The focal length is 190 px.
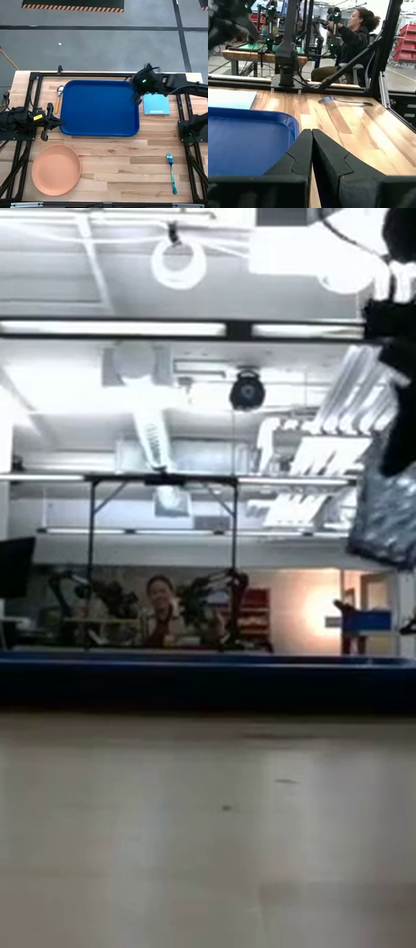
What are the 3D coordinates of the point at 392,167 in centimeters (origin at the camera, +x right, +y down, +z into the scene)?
(16.0, 12.9, 38.9)

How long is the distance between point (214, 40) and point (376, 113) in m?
0.53

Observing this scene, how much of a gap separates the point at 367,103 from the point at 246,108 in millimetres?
440

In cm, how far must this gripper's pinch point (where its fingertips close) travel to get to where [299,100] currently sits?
57.2

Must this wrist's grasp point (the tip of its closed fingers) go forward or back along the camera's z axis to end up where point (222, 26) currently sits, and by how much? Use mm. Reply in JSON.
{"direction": "forward", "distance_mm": 266}

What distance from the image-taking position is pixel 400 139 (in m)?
0.50

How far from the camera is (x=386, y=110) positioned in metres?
0.69

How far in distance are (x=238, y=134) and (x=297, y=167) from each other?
1.321 ft

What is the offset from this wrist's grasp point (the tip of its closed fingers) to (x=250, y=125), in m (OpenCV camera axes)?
(-0.159, 0.036, 0.358)

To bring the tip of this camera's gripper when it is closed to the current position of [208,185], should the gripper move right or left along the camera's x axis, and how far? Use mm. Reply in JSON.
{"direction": "left", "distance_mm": 20}

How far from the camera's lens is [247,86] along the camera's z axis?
0.72m

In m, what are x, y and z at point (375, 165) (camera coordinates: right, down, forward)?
(0.126, 0.125, 0.387)

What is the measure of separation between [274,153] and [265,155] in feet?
0.06

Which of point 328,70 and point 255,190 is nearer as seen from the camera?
point 255,190

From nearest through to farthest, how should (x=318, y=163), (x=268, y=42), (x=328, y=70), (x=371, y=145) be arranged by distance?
(x=318, y=163) < (x=371, y=145) < (x=268, y=42) < (x=328, y=70)

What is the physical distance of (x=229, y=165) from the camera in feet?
1.08

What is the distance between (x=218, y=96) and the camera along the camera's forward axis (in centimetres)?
60.9

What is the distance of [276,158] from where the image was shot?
36.4 centimetres

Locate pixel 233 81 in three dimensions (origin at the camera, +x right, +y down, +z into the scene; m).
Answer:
(-0.322, -0.091, 0.744)

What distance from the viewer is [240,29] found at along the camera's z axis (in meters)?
0.38

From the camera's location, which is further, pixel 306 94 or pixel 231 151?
pixel 306 94

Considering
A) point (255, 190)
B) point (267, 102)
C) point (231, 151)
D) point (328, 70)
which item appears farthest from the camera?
point (328, 70)

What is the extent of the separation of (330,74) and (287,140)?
1.98 m

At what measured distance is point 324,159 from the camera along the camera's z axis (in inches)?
2.96

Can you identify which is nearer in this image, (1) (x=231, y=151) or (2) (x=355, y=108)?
(1) (x=231, y=151)

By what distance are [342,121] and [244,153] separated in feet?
0.99

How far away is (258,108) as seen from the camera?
573 millimetres
